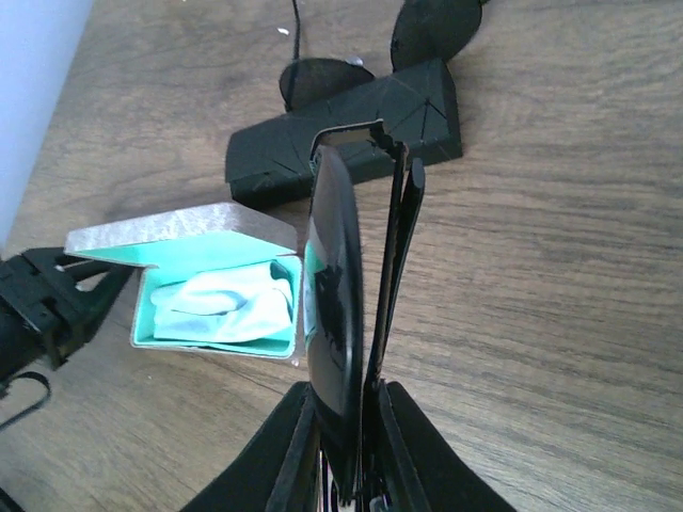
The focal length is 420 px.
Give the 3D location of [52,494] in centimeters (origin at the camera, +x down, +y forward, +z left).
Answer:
(20.9, 36.2, 25.1)

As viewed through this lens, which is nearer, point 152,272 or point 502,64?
point 502,64

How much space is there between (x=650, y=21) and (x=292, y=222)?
23.6cm

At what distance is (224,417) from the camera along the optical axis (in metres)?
0.290

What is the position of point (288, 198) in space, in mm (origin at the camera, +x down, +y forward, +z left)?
(-41, 304, 37)

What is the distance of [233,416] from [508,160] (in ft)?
0.796

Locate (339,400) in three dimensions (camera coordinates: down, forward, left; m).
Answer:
(0.026, 0.074, 0.000)

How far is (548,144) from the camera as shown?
0.227 meters

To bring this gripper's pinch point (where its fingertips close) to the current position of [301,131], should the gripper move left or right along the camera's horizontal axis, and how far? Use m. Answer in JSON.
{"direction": "left", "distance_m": 0.026}

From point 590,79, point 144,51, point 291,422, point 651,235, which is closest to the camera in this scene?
point 291,422

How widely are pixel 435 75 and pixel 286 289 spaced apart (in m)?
0.160

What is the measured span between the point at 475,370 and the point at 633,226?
10.4 centimetres

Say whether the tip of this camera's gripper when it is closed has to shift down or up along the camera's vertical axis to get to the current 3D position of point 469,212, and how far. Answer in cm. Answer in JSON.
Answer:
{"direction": "up", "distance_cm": 5.9}

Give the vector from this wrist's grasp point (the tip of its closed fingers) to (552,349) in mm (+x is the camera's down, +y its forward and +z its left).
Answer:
(11, 107, -103)

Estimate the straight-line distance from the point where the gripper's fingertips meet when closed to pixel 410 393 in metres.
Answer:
0.147

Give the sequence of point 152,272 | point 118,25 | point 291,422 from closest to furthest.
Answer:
point 291,422 < point 152,272 < point 118,25

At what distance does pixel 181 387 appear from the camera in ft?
1.040

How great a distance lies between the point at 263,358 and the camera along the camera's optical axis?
0.939 feet

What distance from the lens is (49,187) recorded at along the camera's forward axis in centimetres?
50.8

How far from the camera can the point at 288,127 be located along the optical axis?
0.277 metres

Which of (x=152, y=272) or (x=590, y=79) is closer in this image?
(x=590, y=79)

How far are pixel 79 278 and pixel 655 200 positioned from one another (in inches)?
15.69

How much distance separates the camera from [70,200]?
47.2cm

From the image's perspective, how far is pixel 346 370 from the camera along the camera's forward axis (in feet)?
0.239

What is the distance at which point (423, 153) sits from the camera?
0.241 meters

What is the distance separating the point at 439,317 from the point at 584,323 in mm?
71

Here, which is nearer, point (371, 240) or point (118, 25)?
point (371, 240)
